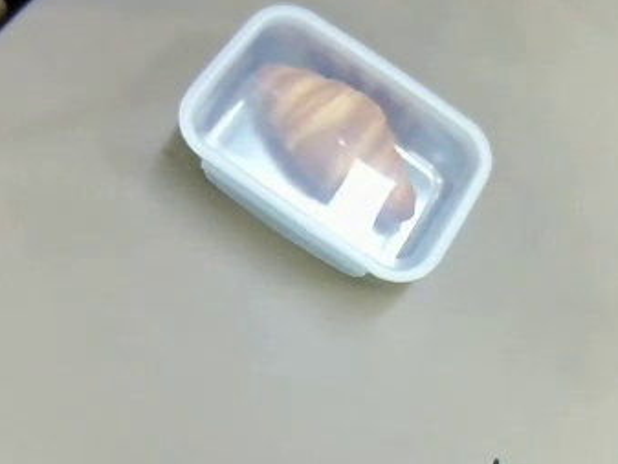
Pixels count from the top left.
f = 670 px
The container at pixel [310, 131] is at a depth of 44 centimetres.
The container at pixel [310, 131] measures 14 centimetres across.
